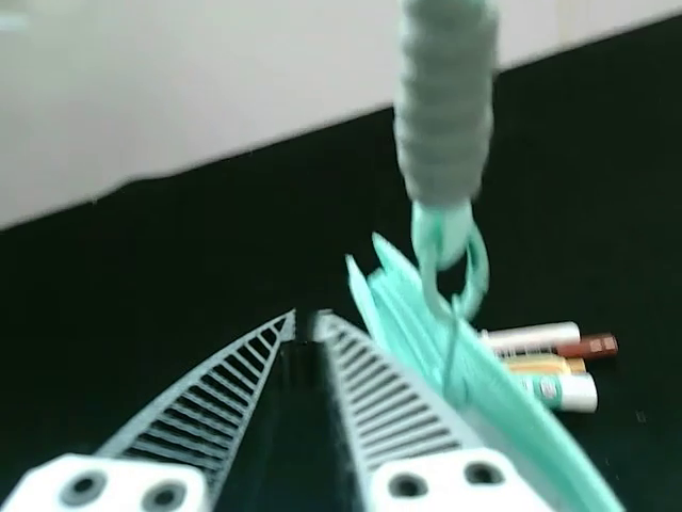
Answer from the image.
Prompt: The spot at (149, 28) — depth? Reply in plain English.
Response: The camera is 45.0 centimetres from the spot at (149, 28).

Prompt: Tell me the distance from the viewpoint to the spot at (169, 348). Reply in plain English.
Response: The camera is 37.9 centimetres from the spot at (169, 348).

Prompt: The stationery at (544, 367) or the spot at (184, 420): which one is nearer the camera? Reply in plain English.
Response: The closer one is the spot at (184, 420).

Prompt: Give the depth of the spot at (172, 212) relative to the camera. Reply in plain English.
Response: I'd estimate 46.4 centimetres.

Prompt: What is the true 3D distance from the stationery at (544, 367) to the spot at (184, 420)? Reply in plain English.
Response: They're about 28.8 centimetres apart.

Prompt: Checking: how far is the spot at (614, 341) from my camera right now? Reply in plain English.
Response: Its depth is about 33.7 centimetres.

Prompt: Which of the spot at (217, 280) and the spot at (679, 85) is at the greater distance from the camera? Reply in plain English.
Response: Looks like the spot at (679, 85).

